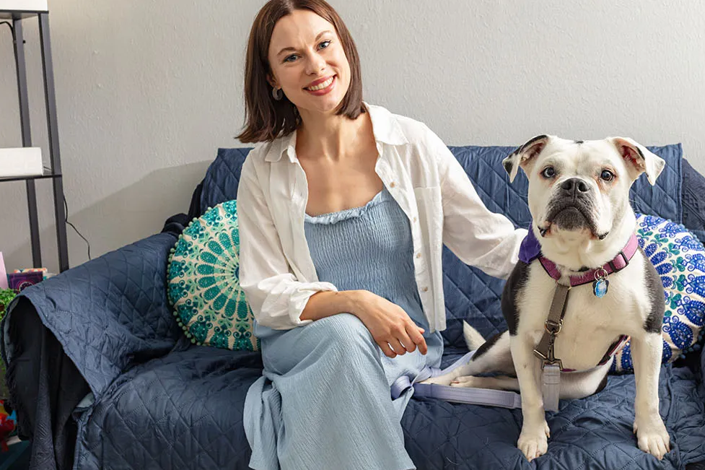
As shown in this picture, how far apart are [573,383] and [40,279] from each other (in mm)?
1600

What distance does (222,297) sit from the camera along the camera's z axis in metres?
2.01

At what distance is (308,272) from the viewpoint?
170 centimetres

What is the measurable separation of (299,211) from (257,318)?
251 millimetres

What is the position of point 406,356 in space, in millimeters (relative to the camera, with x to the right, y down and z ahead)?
(117, 262, 1646)

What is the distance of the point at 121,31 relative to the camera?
253 centimetres

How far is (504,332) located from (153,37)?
1.55 meters

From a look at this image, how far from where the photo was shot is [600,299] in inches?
54.4

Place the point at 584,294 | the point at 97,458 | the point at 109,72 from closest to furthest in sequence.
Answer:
the point at 584,294, the point at 97,458, the point at 109,72

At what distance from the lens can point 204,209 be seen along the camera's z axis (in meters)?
2.28

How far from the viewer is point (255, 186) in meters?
1.77

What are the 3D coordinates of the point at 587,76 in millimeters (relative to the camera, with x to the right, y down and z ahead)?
(686, -464, 2211)

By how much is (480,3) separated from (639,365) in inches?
50.1

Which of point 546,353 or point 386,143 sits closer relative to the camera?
point 546,353

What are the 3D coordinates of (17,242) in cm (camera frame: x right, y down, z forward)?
(-117, 3, 271)

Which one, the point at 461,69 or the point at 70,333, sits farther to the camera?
the point at 461,69

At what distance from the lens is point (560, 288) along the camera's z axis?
140cm

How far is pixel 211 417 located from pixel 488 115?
1247mm

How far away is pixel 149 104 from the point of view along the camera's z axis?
8.35 ft

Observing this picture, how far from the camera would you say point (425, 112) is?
7.70 feet

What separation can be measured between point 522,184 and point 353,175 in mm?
561

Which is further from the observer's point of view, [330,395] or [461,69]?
[461,69]

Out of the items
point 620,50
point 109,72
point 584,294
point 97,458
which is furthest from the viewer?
point 109,72
